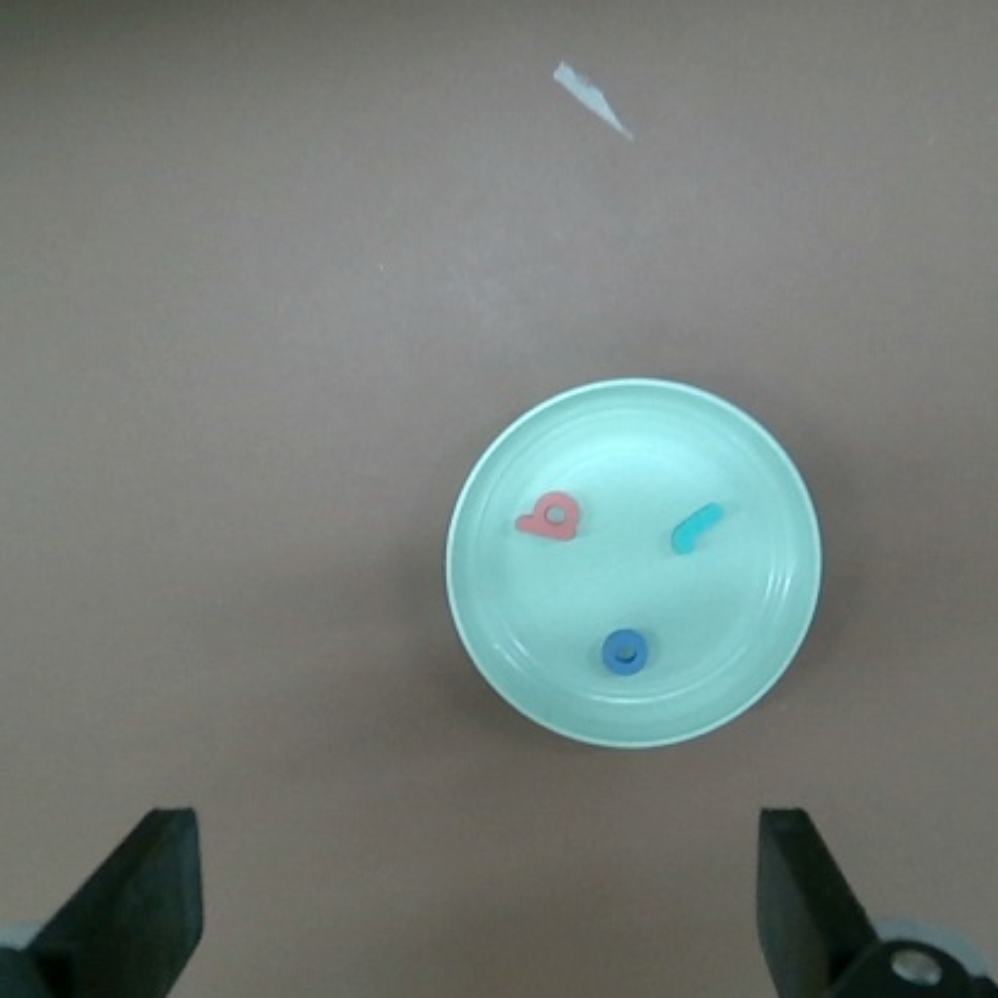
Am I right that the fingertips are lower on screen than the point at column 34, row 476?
Yes

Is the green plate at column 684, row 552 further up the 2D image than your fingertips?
Yes

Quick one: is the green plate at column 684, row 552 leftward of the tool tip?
No

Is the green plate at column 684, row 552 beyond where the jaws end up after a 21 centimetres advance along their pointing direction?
Yes

